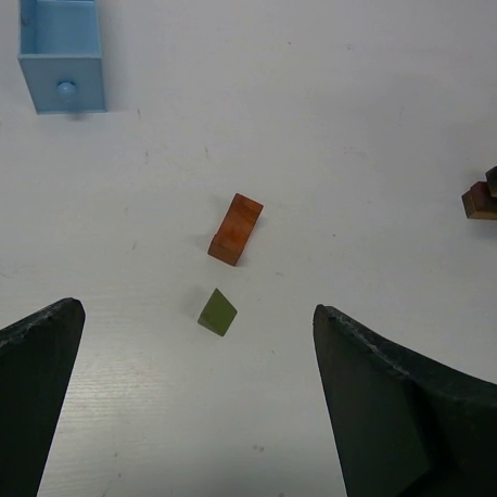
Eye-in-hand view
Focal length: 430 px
**Question:** quick one: does the brown block @ <230, 239> move right or left to get to the light blue rectangular box @ <59, 56>?
**Answer:** left

**Question:** With the light blue rectangular box @ <59, 56> as the fixed target, is the brown block @ <230, 239> moved down or up in the image?
**Answer:** up

